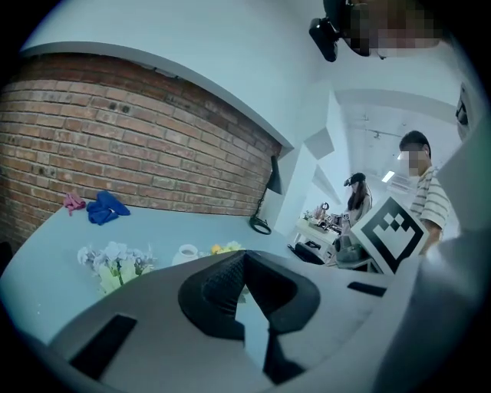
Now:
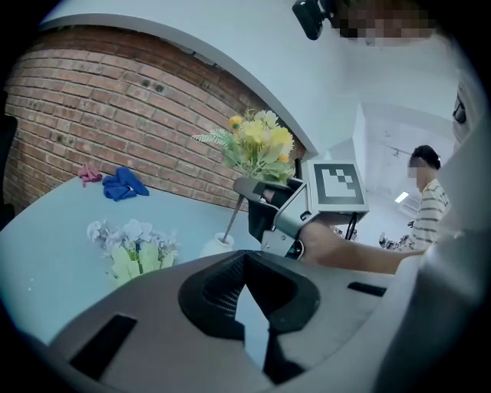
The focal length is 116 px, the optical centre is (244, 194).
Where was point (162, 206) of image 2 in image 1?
[143, 223]
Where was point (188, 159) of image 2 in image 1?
[162, 173]
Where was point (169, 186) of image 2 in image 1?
[149, 202]
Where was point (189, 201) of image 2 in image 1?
[169, 214]
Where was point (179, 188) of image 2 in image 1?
[158, 202]
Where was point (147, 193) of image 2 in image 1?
[128, 213]
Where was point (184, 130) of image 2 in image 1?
[154, 146]
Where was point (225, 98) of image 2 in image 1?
[190, 108]
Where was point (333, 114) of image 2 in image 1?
[305, 107]
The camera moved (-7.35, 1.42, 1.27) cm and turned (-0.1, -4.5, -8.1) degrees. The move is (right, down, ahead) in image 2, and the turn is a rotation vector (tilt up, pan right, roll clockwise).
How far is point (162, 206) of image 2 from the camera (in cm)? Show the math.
Same point in image 1: (143, 223)
Lens distortion: too large to triangulate
Depth ≈ 39.2 cm
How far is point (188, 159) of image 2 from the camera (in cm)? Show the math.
Same point in image 1: (162, 173)
Lens distortion: too large to triangulate
Depth ≈ 51.7 cm
